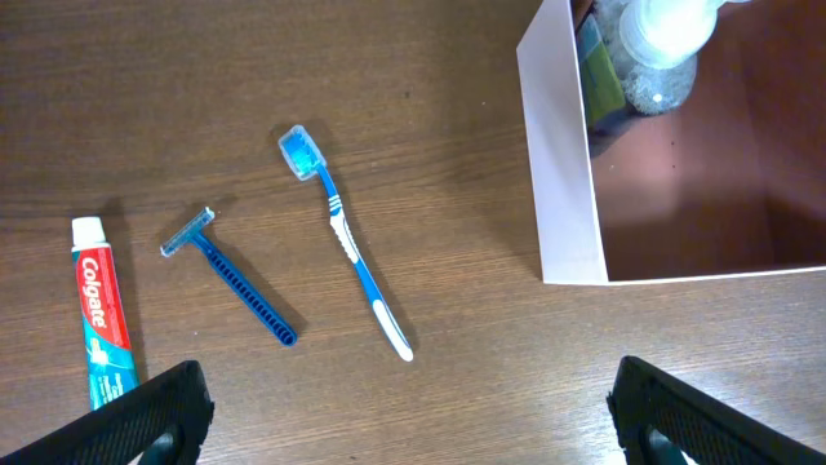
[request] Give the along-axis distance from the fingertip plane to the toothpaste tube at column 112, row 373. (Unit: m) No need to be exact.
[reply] 0.14 meters forward.
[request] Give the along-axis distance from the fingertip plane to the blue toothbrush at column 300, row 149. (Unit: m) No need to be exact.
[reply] 0.23 meters forward.
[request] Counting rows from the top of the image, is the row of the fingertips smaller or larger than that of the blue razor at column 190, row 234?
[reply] The row number is larger for the fingertips.
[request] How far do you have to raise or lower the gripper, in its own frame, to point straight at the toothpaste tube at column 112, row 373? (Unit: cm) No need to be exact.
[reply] In the gripper frame, the vertical correction needed to align with the toothpaste tube at column 112, row 373 is 14 centimeters down.
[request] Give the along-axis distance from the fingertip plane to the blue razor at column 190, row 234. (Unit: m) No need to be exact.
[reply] 0.20 meters forward.
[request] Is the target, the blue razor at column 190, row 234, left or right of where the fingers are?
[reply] Left, that's it.
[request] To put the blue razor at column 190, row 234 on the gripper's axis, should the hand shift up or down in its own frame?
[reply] In the tool frame, pointing straight at the blue razor at column 190, row 234 requires the gripper to move down.
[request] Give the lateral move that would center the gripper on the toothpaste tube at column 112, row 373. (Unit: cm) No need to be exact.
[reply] Roughly 20 centimeters to the left for the toothpaste tube at column 112, row 373.
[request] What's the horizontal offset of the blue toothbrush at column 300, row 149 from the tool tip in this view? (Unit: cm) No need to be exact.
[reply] Close to 8 centimeters to the left.
